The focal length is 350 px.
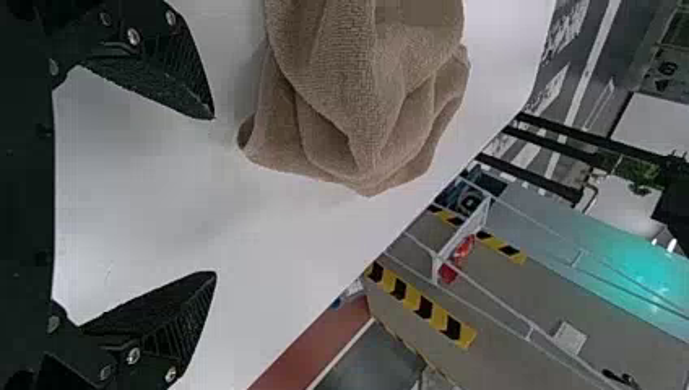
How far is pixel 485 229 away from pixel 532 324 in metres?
0.852

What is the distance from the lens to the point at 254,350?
374 millimetres

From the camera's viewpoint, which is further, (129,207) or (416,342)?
(416,342)

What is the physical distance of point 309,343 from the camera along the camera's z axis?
7.666 feet

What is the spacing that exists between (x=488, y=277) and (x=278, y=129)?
218.5 cm

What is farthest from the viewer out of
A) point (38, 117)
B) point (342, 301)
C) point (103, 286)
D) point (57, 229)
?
point (342, 301)

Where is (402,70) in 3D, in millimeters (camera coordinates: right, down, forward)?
(34, -80, 230)

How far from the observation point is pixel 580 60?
397.9 cm

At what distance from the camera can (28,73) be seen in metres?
0.095

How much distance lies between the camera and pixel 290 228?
0.329 m

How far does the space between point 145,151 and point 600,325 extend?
2.320m

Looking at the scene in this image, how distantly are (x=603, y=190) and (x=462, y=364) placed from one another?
266.76 inches

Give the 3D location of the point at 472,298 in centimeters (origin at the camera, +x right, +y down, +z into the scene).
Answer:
(70.5, 60.4, 202.8)

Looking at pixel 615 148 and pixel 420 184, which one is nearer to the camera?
pixel 420 184

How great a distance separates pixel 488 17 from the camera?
425 mm

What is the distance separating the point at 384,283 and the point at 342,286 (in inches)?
72.39

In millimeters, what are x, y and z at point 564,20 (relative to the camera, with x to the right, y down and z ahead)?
(1821, -1469, 2962)

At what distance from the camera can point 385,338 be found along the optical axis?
350.7 cm

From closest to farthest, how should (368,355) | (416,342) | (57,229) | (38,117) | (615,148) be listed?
(38,117), (57,229), (615,148), (416,342), (368,355)

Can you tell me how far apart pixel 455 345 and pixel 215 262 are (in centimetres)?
203.9

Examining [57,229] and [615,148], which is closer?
[57,229]

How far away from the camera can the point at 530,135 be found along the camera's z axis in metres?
2.041

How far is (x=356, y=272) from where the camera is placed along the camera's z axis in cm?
47.0
